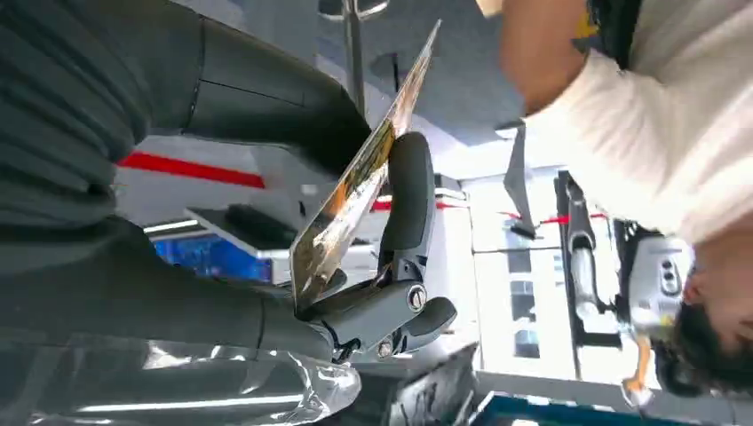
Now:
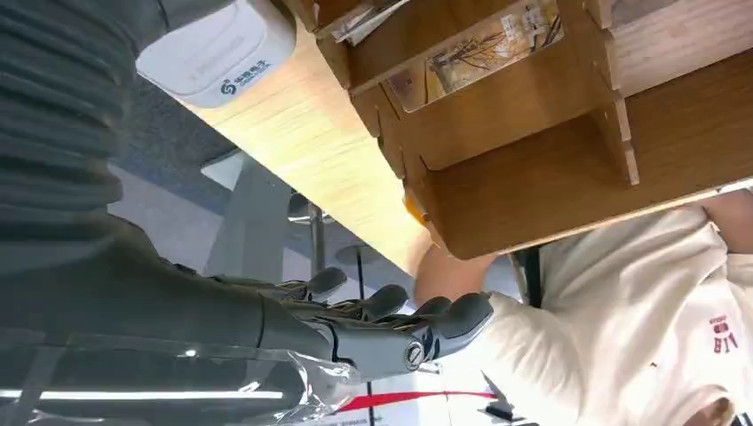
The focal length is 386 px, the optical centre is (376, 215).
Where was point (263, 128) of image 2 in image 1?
out of view
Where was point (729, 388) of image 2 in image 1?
out of view
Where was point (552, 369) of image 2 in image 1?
[640, 149]
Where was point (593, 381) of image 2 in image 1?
[685, 161]
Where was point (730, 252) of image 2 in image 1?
out of view
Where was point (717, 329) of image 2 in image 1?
out of view
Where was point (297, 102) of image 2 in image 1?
out of view
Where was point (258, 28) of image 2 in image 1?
out of view
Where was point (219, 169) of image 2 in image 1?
out of view
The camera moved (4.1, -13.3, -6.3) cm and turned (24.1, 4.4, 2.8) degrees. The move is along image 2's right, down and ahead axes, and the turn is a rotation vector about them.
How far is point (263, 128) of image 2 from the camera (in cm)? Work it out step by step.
In image 1: out of view, so can't triangulate
Estimated depth ≈ 30.5 cm
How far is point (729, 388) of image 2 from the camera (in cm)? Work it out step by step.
In image 1: out of view, so can't triangulate
Estimated depth ≈ 66.6 cm
